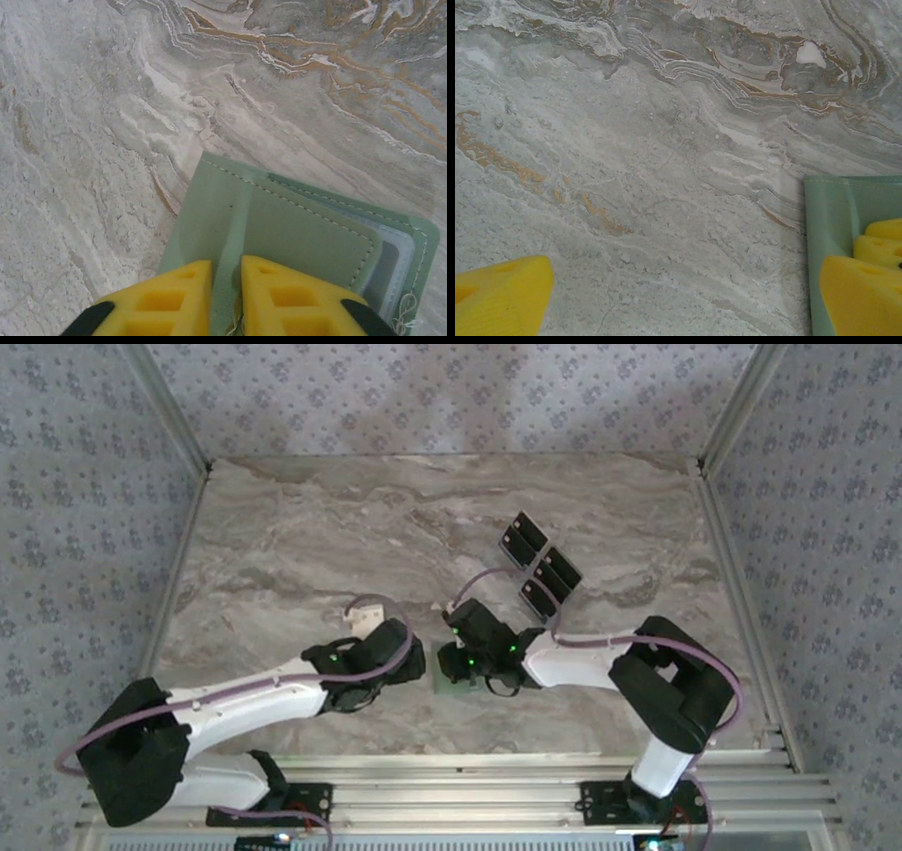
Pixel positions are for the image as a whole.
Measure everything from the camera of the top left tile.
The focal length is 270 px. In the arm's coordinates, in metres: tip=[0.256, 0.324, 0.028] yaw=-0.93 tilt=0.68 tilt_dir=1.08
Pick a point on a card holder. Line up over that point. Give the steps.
Card holder: at (279, 224)
Spot straight below the gripper: (227, 271)
Offset right in the image ≈ 0.018 m
Offset up in the image ≈ 0.016 m
Image right, in the arm's axes = (cos(yaw), sin(yaw)) = (cos(-0.93), sin(-0.93)) = (0.598, -0.802)
Image up, in the arm's axes = (-sin(yaw), cos(yaw)) = (0.802, 0.598)
Move = offset right * image right + offset up * image up = 0.018 * (0.598, -0.802) + 0.016 * (0.802, 0.598) = (0.024, -0.005) m
New position = tip + move = (0.256, 0.324) + (0.024, -0.005) = (0.280, 0.319) m
Distance to move = sqrt(0.024^2 + (-0.005)^2) = 0.025 m
Lined up before the move (within 0.02 m)? 0.025 >= 0.02, so no
